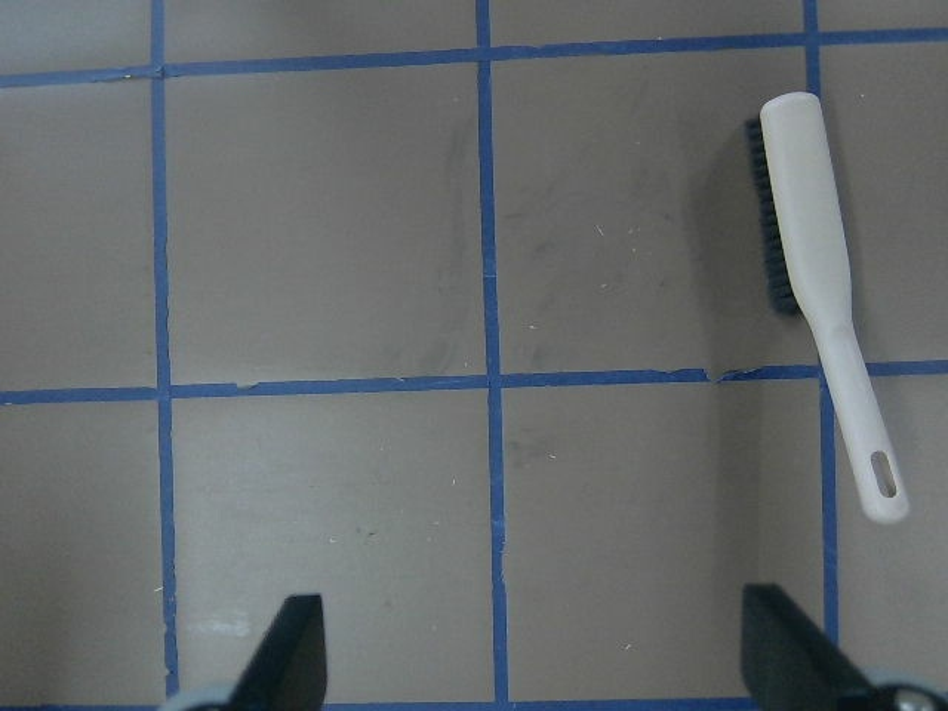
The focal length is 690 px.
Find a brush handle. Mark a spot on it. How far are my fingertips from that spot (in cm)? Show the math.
Where the fingertips would meet: pixel (528, 605), depth: about 16.0 cm
Brush handle: pixel (870, 452), depth: about 40.9 cm
Ahead = object depth - fingertip depth = 40.9 - 16.0 = 24.9 cm
Right of the fingertips: about 22.3 cm
Down from the fingertips: about -0.2 cm
Total distance = sqrt(ahead^2 + right^2 + down^2) = sqrt(24.9^2 + 22.3^2 + (-0.2)^2) = 33.4 cm
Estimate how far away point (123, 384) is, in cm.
50.9
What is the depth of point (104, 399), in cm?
50.9
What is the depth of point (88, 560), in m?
0.510
